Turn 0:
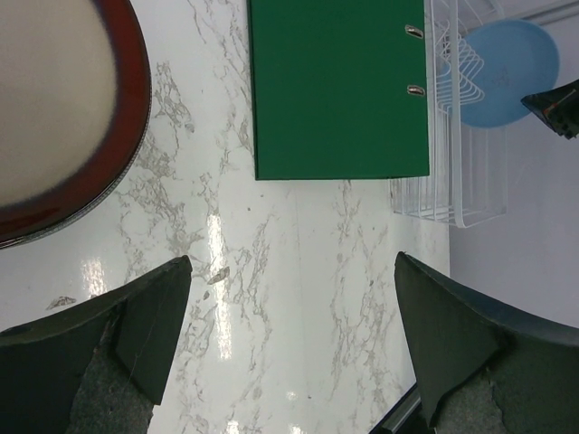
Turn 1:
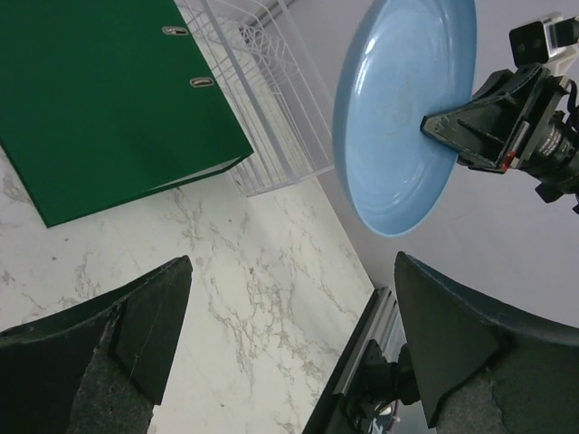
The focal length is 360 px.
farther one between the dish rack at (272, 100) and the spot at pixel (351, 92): The dish rack at (272, 100)
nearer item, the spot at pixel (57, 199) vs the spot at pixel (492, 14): The spot at pixel (57, 199)
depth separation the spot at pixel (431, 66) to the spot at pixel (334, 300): 39.4 cm
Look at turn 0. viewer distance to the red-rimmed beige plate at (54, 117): 20.6 cm
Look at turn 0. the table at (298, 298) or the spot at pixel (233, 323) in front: The spot at pixel (233, 323)
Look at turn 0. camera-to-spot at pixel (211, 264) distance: 31.9 cm
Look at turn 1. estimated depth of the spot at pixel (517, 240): 74.9 cm
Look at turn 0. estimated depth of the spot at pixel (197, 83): 30.7 cm
